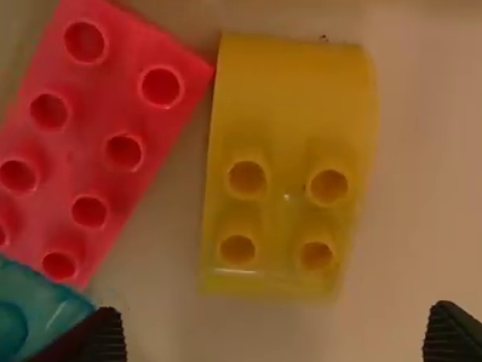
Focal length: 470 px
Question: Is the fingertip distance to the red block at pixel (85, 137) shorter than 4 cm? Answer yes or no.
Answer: no

